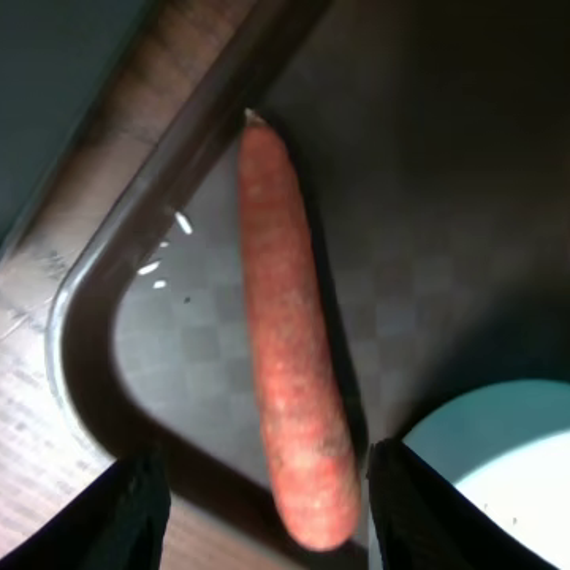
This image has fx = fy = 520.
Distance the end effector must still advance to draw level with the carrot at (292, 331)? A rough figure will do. 5 centimetres.
